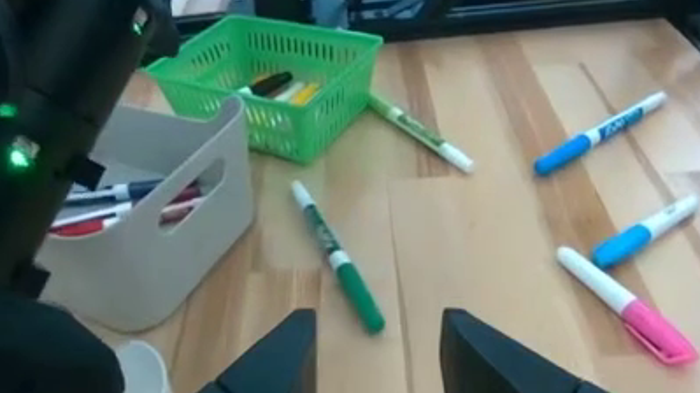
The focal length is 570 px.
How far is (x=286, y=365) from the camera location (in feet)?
0.256

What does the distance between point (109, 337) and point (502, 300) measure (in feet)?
0.718

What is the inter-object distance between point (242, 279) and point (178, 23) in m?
0.377

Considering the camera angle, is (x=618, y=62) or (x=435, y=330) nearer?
(x=435, y=330)

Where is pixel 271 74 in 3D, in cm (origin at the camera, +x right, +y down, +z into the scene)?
(-7.0, -10.7, 50.9)

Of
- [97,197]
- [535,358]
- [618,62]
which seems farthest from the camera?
[618,62]

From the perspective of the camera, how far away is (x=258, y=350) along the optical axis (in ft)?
0.277

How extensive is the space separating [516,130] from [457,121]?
0.148ft

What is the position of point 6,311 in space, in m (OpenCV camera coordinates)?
(-0.080, 0.027, 0.127)

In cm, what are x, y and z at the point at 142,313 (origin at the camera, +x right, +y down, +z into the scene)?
(-11.2, 6.3, 29.9)

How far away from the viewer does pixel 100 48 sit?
181mm

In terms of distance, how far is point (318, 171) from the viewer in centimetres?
41.3

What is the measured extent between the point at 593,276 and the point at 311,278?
15.5cm

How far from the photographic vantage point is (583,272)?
0.308m

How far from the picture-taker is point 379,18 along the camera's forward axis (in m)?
0.555

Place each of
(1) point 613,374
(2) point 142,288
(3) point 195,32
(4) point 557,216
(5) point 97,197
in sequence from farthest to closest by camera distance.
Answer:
(3) point 195,32, (5) point 97,197, (4) point 557,216, (2) point 142,288, (1) point 613,374

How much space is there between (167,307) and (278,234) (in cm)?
8.5

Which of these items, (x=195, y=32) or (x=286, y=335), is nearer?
(x=286, y=335)

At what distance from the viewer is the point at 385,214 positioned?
370mm

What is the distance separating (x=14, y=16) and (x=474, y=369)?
15.6cm

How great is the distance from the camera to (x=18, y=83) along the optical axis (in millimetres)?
162

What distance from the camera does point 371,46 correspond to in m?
0.435

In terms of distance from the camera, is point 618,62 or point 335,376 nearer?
point 335,376
